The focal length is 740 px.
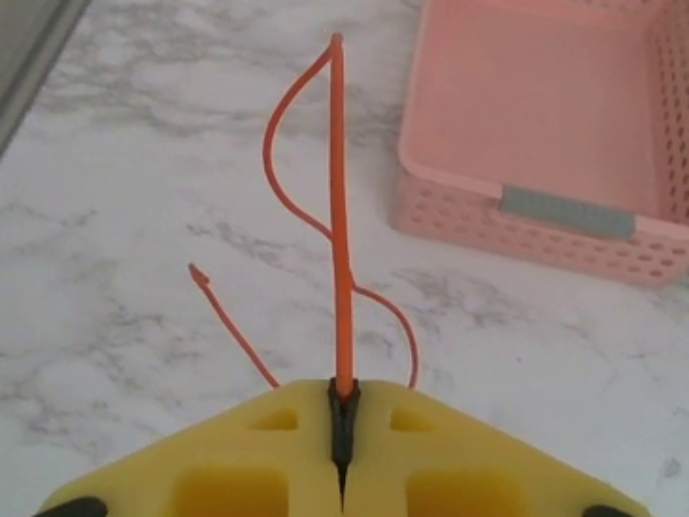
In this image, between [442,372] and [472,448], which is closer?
[472,448]

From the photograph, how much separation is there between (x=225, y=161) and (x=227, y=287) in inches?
4.03

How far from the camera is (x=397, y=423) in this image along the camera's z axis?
0.083 m

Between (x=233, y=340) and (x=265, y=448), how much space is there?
387mm

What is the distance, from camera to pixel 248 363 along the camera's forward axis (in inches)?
17.75

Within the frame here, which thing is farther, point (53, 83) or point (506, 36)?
point (506, 36)

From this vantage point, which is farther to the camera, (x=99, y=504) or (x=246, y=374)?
(x=246, y=374)

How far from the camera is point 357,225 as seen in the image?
20.04 inches

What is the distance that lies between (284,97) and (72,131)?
156mm

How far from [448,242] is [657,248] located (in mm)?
133

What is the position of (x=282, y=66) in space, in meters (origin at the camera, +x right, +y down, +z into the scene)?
(-0.050, -0.153, 0.580)

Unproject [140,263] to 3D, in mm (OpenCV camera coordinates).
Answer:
(-132, 3, 477)

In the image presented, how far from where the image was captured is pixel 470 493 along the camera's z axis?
7.5 centimetres

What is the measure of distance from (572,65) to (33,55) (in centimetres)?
44.3

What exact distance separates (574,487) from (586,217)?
1.261 feet

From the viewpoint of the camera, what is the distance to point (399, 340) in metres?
0.469

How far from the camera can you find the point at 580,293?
50.0 cm

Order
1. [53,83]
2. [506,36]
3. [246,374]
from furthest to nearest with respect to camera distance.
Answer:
[506,36] > [53,83] > [246,374]

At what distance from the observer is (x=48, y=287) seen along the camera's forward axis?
1.514ft

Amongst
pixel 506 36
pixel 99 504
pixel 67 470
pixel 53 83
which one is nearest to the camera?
pixel 99 504

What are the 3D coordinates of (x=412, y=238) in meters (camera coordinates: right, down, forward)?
(0.047, -0.014, 0.508)

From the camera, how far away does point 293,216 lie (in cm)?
50.9

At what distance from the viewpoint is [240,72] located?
0.573 metres
